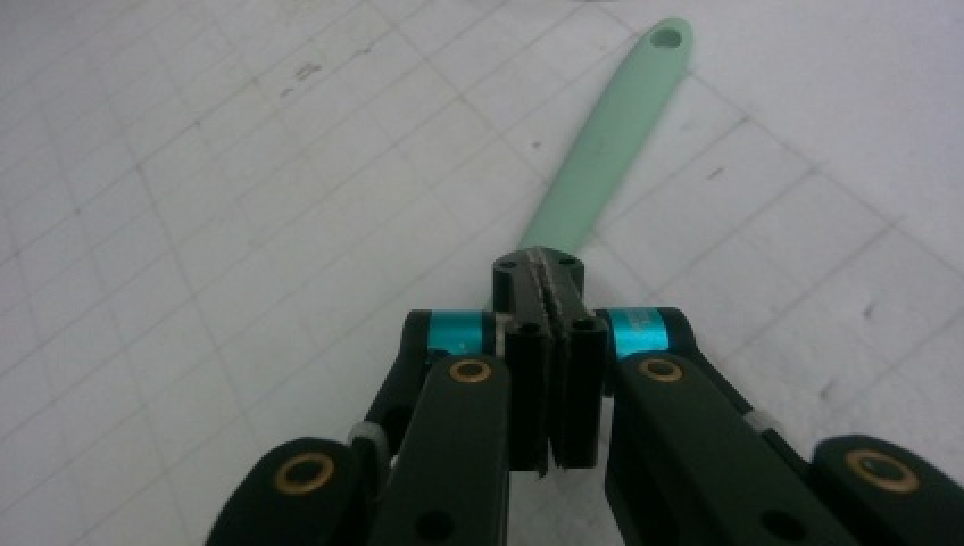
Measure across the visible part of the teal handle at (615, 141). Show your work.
Real span ≈ 1.5 cm
Endpoints: (584, 123), (635, 153)
Span in the image = √((635 - 584)² + (153 - 123)²) = 59 px
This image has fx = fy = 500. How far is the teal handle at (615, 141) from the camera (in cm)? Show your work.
Depth = focal length · real span / span in the image = 500 · 1.5 / 59 = 12.7 cm
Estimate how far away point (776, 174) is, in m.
0.113
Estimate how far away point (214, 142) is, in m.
0.158
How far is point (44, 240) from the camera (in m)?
0.160
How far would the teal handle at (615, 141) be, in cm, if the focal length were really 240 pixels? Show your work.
Depth = focal length · real span / span in the image = 240 · 1.5 / 59 = 6.1 cm
